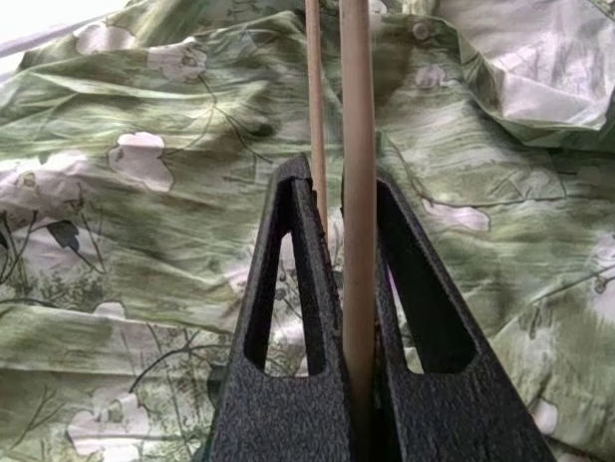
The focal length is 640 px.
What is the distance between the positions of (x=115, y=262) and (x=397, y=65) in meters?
0.238

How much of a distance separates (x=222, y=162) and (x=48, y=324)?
0.148 metres

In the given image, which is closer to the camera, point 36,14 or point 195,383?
point 195,383

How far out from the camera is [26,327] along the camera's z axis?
362 mm

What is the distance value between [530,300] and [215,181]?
0.206 m

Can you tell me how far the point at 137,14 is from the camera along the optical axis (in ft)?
1.583

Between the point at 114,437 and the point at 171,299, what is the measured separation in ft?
0.269

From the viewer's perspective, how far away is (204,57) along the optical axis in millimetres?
463

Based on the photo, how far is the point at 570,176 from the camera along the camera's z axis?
411 mm

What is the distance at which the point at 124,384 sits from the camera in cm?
36.3

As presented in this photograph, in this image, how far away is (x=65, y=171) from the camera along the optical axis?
1.283 feet

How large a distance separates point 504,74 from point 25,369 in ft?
1.203

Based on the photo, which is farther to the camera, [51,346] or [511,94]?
[511,94]

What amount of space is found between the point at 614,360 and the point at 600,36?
0.250 m

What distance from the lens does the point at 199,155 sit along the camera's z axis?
16.50 inches

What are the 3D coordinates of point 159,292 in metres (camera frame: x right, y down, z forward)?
(-0.088, 0.037, 0.385)

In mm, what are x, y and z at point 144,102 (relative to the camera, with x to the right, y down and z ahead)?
(-113, -89, 439)

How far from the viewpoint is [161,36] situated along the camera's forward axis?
472 mm

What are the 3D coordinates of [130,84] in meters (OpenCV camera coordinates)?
(-0.125, -0.103, 0.446)

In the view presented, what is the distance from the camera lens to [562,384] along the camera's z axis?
0.343m

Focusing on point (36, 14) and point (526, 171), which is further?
point (36, 14)
